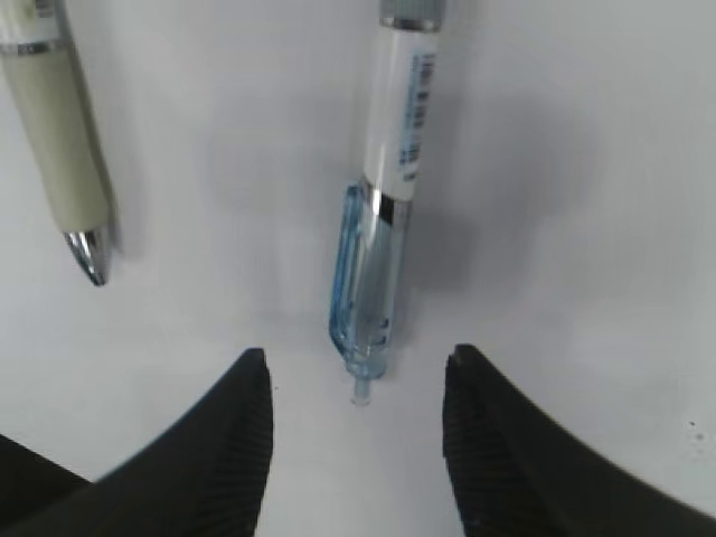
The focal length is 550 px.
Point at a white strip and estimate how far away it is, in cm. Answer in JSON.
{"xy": [406, 53], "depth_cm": 10.4}
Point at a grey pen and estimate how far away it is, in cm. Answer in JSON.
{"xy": [34, 41], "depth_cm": 10.6}
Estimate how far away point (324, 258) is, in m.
0.136
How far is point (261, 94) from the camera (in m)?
0.118
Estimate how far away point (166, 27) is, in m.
0.112
